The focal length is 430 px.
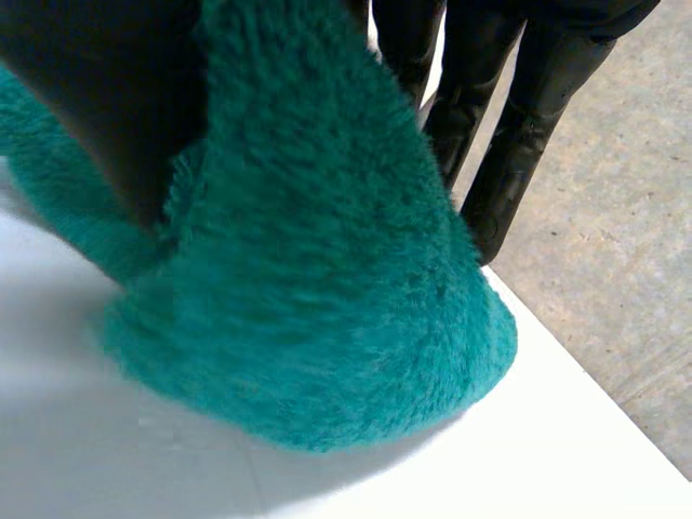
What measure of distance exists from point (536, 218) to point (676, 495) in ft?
1.226

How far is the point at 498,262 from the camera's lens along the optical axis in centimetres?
65.2

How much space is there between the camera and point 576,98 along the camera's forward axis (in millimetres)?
628

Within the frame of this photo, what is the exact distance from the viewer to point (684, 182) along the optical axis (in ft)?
1.695

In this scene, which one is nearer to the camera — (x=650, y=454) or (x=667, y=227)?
(x=650, y=454)

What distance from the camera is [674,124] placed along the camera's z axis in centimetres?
53.8

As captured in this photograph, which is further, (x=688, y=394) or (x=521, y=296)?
(x=521, y=296)

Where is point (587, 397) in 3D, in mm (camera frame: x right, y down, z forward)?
(241, 139, 414)

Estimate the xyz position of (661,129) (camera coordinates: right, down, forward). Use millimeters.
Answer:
(413, -165, 547)

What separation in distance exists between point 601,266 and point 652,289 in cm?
6.2

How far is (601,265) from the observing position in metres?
0.556

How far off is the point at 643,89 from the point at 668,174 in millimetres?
131

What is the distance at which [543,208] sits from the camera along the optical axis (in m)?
0.626

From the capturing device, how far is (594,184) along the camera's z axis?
1.922ft

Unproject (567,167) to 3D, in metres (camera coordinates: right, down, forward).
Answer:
(0.327, -0.130, 0.617)

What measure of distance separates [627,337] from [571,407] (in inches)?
9.55

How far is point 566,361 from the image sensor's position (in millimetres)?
488

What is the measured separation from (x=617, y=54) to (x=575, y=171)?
178 millimetres

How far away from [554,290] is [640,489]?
1.058 feet

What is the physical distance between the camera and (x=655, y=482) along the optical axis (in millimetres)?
344
